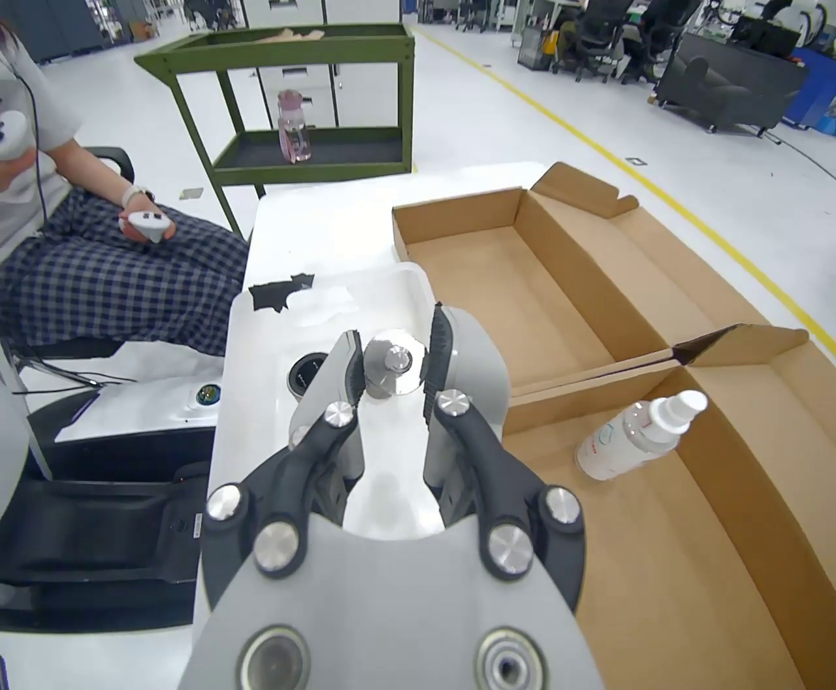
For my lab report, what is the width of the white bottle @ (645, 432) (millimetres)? About 38 millimetres
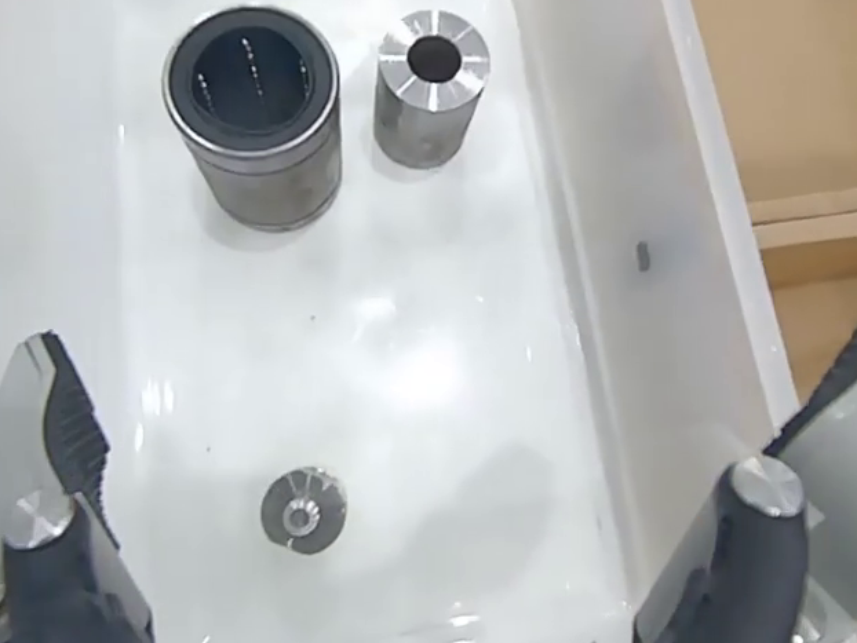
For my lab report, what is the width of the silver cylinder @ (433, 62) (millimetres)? About 35 millimetres
